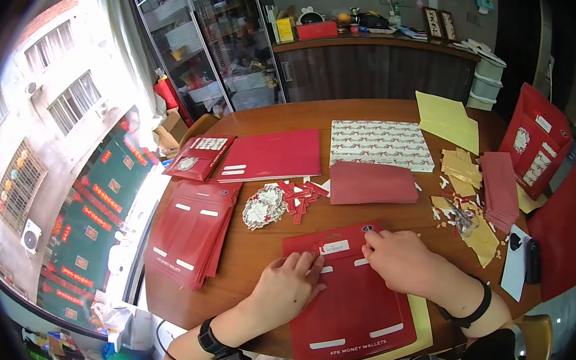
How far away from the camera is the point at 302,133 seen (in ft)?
1.86

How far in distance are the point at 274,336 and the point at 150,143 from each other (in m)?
1.63

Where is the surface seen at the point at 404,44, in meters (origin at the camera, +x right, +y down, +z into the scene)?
(0.659, -0.793, 0.850)

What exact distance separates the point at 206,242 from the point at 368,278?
0.33 metres

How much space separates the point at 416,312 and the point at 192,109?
2092mm

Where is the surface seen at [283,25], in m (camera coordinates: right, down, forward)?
(-0.033, -0.915, 0.969)

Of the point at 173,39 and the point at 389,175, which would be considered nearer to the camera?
the point at 389,175

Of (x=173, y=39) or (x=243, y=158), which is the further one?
(x=173, y=39)

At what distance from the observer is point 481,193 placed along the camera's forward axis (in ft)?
1.07

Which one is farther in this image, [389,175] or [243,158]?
[243,158]

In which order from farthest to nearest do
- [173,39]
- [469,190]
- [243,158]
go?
[173,39]
[243,158]
[469,190]

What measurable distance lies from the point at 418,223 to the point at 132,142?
8.84 meters

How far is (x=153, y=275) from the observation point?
37.4 cm

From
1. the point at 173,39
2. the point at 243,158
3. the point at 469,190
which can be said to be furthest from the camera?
the point at 173,39

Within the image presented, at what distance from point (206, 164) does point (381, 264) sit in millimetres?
515

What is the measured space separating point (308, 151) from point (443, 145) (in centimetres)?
37.8

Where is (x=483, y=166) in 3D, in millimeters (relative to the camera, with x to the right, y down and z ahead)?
(497, -41, 343)

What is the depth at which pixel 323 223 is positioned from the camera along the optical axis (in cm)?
39.2

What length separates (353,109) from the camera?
1.995 ft

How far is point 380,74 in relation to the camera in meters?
1.05

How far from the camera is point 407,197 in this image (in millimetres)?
371

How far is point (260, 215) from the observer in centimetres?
43.1

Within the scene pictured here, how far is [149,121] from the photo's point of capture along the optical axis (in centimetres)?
126.9
